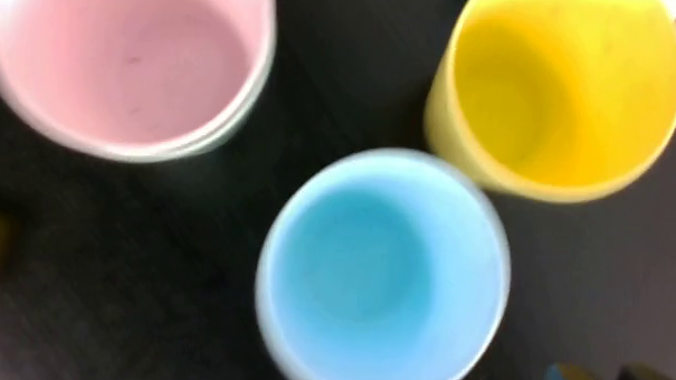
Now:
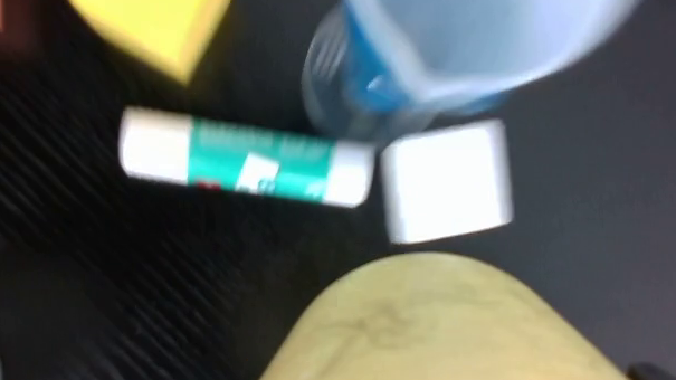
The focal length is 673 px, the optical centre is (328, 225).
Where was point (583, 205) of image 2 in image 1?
out of view
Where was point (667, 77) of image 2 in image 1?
out of view
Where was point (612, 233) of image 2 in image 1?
out of view
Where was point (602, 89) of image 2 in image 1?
out of view
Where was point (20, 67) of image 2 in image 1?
out of view
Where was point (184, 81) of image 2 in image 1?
out of view
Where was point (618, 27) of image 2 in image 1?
out of view
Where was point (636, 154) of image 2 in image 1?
out of view
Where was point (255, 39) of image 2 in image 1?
out of view
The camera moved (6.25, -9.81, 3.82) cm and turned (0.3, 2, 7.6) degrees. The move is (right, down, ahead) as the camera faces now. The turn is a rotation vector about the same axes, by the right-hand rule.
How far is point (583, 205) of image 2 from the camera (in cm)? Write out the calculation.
Match in image 1: out of view, so can't triangulate
Depth ≈ 28.0 cm
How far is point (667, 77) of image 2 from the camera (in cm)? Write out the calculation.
Match in image 1: out of view, so can't triangulate
Depth ≈ 28.3 cm
